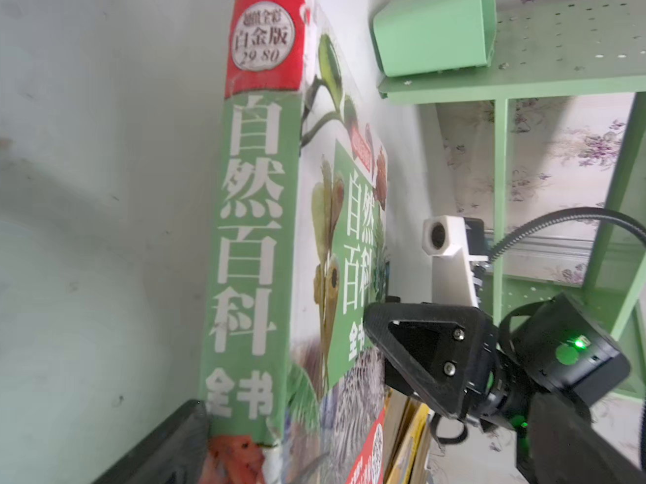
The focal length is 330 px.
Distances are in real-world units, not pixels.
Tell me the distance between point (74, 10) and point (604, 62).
I'd say 33.5cm.
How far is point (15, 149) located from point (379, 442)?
It comes to 24.8cm.
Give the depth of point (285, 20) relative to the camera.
Maybe 10.5cm.
